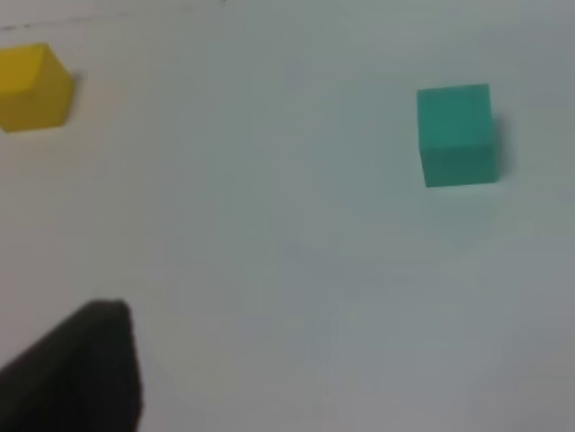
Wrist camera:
quick one: does the teal cube located at (458,143) move right or left to get to the yellow cube located at (23,88)?
Answer:
left
Is the measured width of the teal cube located at (458,143) above 2 cm? (yes/no)
Answer:
Yes
